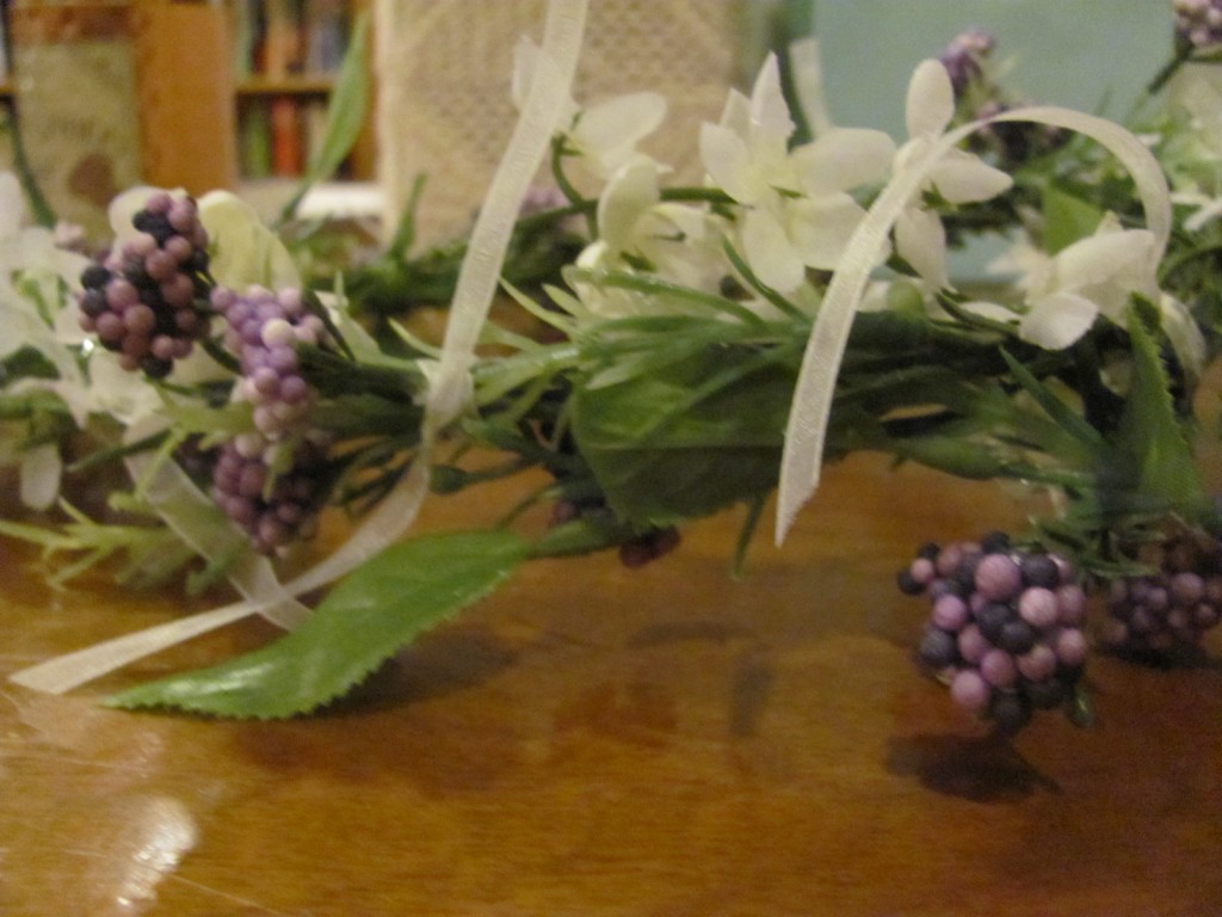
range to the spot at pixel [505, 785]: 23 cm
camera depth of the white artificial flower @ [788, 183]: 24 cm
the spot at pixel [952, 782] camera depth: 23 cm
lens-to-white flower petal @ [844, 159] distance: 24 cm
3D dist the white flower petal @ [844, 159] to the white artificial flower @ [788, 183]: 1 cm
